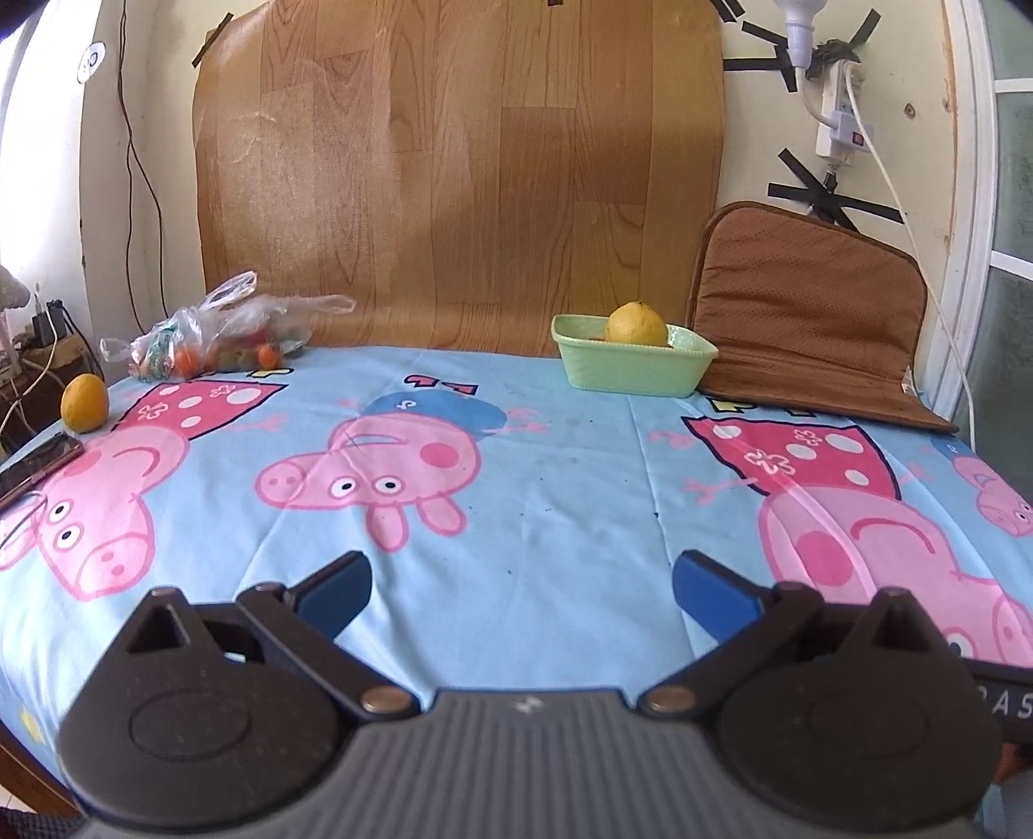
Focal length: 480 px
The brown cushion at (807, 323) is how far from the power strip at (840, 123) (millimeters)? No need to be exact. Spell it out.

Two hundred seventy-five millimetres

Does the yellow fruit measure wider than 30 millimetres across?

Yes

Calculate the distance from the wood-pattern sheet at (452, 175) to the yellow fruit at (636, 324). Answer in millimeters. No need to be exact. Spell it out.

Three hundred millimetres

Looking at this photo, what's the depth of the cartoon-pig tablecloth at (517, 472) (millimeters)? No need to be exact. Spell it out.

Three hundred thirty-one millimetres

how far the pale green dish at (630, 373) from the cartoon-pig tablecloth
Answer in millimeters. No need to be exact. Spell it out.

One hundred ninety millimetres

